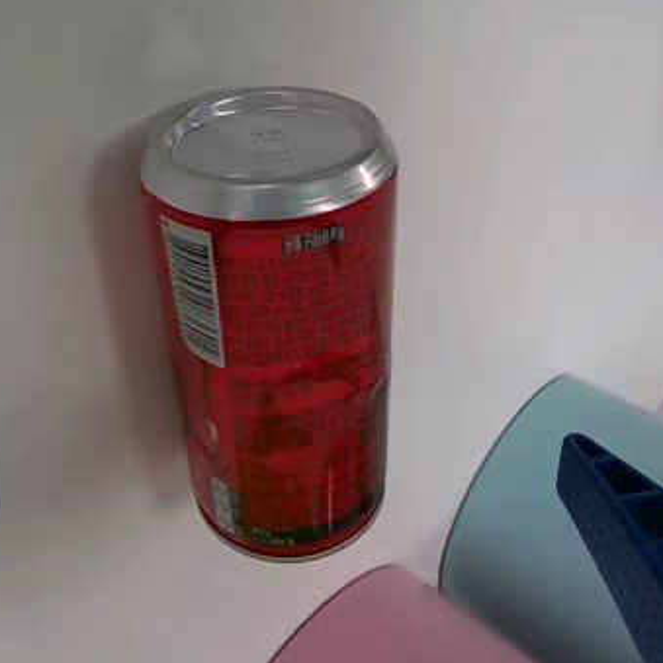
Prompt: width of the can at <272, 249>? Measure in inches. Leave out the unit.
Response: 1.9

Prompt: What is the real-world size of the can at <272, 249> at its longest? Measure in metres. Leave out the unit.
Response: 0.110

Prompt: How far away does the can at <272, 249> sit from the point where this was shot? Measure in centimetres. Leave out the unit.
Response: 13.7

